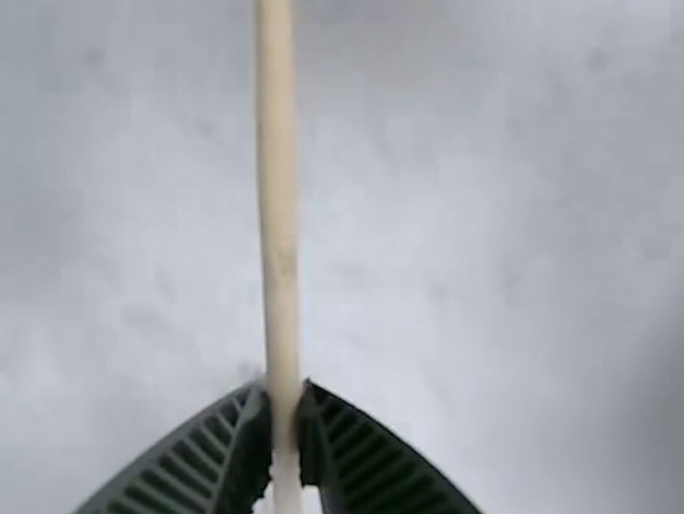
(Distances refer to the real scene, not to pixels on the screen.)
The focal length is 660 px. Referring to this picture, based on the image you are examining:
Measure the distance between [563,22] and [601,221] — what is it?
5.9 centimetres

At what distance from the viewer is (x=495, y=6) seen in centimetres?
16.5

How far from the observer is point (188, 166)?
0.179 metres

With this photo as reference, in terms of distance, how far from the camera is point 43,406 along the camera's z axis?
0.702 ft

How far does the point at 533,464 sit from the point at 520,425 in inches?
0.80

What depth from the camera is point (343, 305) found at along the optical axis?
203 mm

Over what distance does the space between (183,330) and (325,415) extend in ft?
0.308

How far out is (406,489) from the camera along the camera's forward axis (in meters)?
0.100

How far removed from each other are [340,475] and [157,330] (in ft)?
0.377

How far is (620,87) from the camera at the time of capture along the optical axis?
0.585ft

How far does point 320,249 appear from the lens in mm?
194

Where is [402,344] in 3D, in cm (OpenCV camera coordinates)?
(1.9, 2.8, 21.3)

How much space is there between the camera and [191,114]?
0.172m

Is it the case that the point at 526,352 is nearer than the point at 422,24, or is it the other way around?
the point at 422,24

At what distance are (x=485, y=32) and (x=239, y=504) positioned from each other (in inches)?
4.93

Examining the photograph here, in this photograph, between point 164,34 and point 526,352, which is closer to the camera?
point 164,34

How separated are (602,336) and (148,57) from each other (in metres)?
0.160

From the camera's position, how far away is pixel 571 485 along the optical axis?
249 mm

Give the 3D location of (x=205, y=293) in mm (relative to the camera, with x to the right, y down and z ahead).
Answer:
(-41, 11, 198)

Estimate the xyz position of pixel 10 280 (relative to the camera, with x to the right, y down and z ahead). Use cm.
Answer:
(-9.8, 0.7, 19.2)
